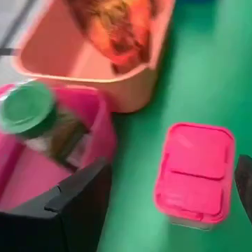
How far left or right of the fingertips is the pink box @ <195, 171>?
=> That's 1.9 cm to the right.
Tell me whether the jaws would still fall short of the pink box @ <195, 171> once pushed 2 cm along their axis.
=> yes
